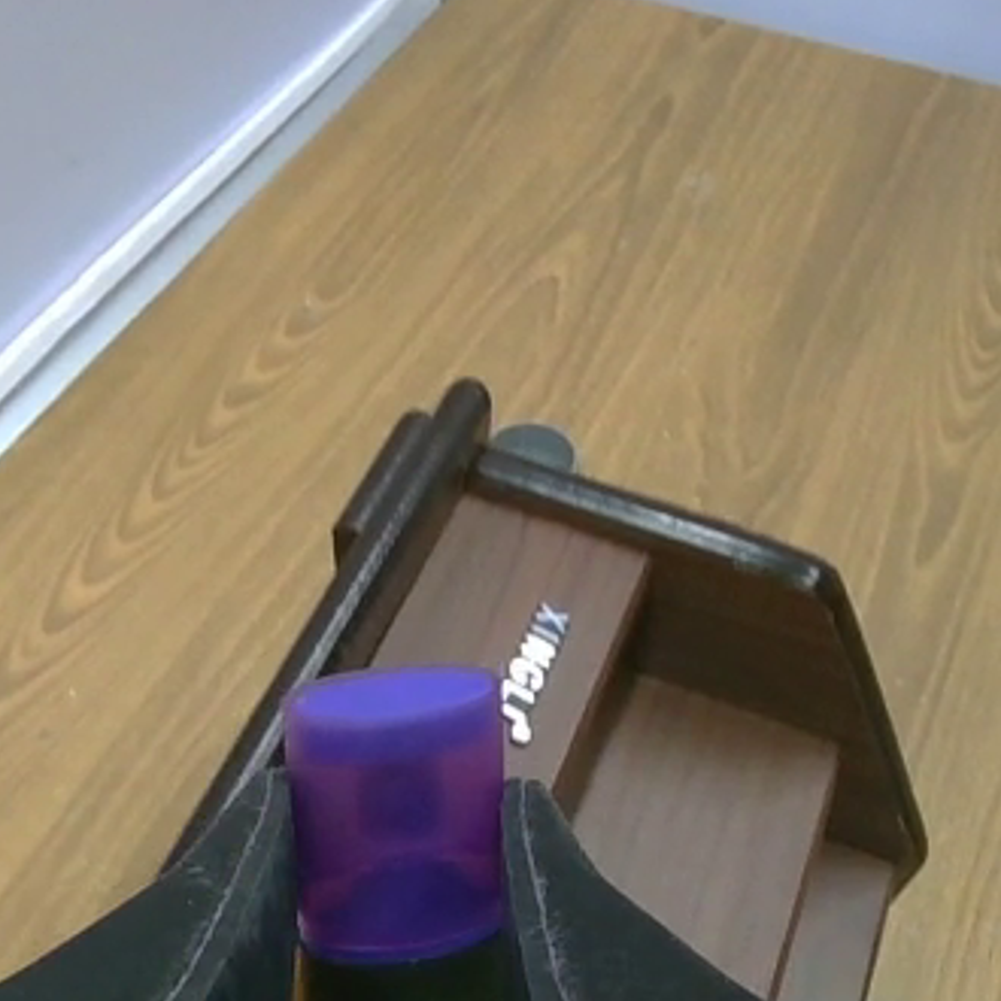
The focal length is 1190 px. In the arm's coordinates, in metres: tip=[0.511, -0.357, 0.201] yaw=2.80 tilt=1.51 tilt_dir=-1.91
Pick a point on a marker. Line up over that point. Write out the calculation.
Marker: at (392, 750)
Spot straight below the gripper: (406, 807)
Error right in the image ≈ 0.000 m
Error up in the image ≈ -0.004 m
Image right, in the arm's axes = (cos(yaw), sin(yaw)) = (cos(2.80), sin(2.80)) = (-0.942, 0.335)
Image up, in the arm's axes = (-sin(yaw), cos(yaw)) = (-0.335, -0.942)
Move = error right × image right + error up × image up = 0.000 × (-0.942, 0.335) + (-0.004) × (-0.335, -0.942) = (0.001, 0.004) m
Target = tip + move = (0.511, -0.357) + (0.001, 0.004) = (0.512, -0.353) m
Distance to move = √(0.001² + 0.004²) = 0.004 m
Lined up to begin with (within 0.02 m)? 0.004 < 0.02, so yes
